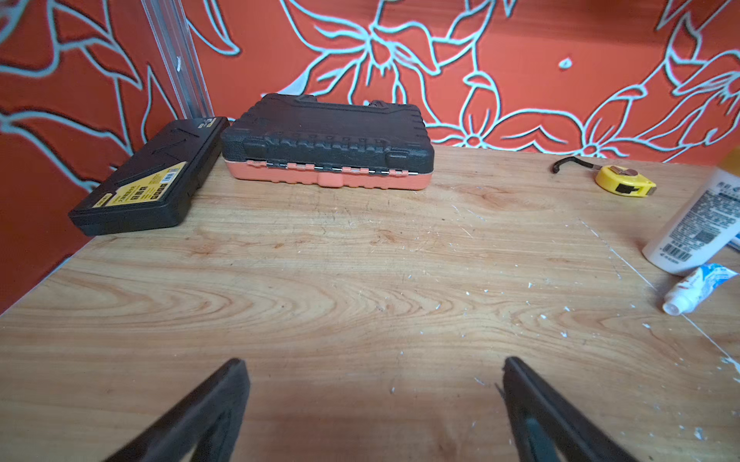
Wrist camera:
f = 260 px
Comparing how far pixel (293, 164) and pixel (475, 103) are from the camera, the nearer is pixel (293, 164).
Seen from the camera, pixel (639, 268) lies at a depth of twenty-seven centimetres.
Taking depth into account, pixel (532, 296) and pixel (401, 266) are twelve centimetres apart.
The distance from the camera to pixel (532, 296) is twenty-four centimetres.
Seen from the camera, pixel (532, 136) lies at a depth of fifty centimetres.
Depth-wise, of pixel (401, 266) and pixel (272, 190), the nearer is pixel (401, 266).
